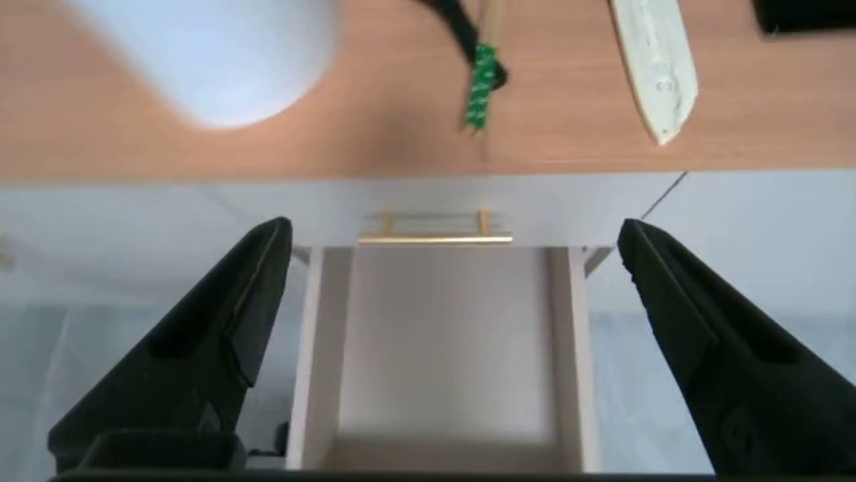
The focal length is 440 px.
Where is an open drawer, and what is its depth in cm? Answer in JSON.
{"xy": [442, 362], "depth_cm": 62.8}
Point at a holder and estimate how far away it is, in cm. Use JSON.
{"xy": [228, 54], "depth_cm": 23.9}
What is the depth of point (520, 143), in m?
0.297
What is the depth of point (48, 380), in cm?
104.0
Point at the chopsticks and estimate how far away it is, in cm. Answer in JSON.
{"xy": [479, 72], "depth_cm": 29.9}
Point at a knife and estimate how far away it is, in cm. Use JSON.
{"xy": [658, 67], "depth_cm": 29.4}
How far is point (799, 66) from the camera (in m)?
0.298
